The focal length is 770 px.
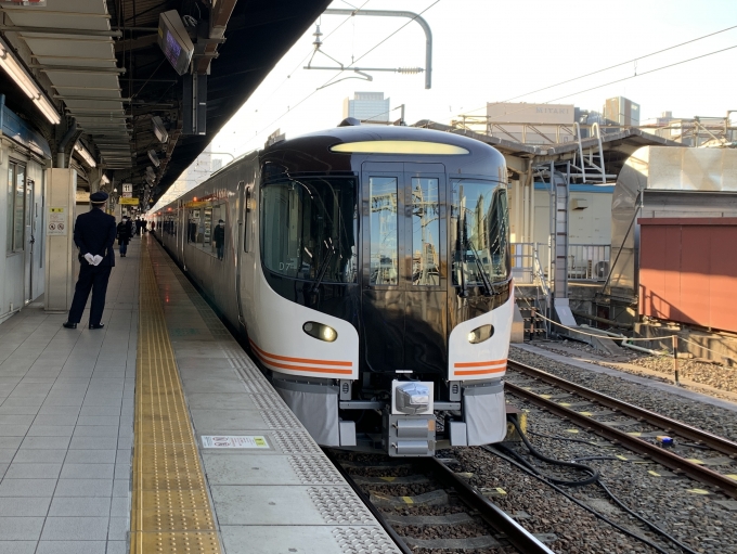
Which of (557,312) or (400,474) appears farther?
(557,312)

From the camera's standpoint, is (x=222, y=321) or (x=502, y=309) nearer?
(x=502, y=309)

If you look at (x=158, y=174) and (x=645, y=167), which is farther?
(x=158, y=174)

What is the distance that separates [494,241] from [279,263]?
197 centimetres

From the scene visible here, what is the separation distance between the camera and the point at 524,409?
34.0 ft

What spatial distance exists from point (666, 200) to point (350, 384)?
16961 mm

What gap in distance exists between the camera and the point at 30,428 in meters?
5.34

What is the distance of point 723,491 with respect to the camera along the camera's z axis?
698 centimetres

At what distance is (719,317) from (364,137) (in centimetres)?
1089

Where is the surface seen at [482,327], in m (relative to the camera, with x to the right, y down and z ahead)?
(1.02, 0.45, 6.88)

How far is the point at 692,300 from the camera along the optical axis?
16047mm

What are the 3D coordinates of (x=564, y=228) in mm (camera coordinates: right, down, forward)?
(5085, -1268, 20078)

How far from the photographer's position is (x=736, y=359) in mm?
14391

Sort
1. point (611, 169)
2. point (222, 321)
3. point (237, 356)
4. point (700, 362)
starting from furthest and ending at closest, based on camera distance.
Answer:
point (611, 169)
point (700, 362)
point (222, 321)
point (237, 356)

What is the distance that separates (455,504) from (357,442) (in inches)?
38.7

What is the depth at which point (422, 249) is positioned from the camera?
22.2 ft

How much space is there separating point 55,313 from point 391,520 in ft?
24.7

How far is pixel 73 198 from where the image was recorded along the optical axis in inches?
457

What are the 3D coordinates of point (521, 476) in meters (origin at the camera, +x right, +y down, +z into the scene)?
(1.44, 1.87, 7.26)

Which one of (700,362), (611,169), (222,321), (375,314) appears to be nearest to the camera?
(375,314)

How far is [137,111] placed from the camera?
16.2 meters

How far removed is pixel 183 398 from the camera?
6.20 m

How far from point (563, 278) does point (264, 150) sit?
1380 centimetres
